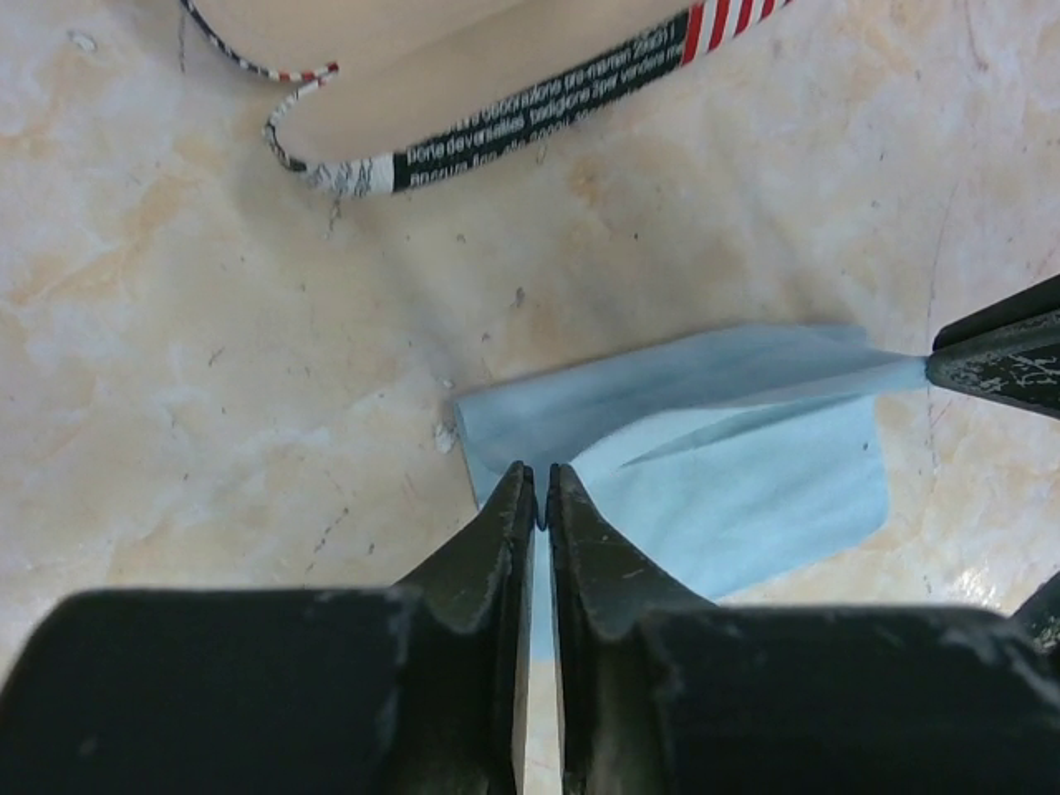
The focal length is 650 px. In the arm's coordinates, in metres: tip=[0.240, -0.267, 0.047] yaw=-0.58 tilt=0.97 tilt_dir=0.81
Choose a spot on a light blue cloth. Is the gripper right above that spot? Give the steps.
Light blue cloth: at (722, 446)
Spot straight below the gripper: (512, 475)
Error right in the image ~ 0.067 m
Error up in the image ~ 0.008 m
Image right, in the arm's axes = (cos(yaw), sin(yaw)) = (cos(-0.58), sin(-0.58)) = (0.836, -0.548)
Image up, in the arm's axes = (-sin(yaw), cos(yaw)) = (0.548, 0.836)
Move = error right * image right + error up * image up = 0.067 * (0.836, -0.548) + 0.008 * (0.548, 0.836) = (0.060, -0.030) m
New position = tip + move = (0.240, -0.267) + (0.060, -0.030) = (0.300, -0.297) m
Length of the move = sqrt(0.060**2 + (-0.030)**2) = 0.067 m
Lined up (within 0.02 m)? 0.067 >= 0.02, so no
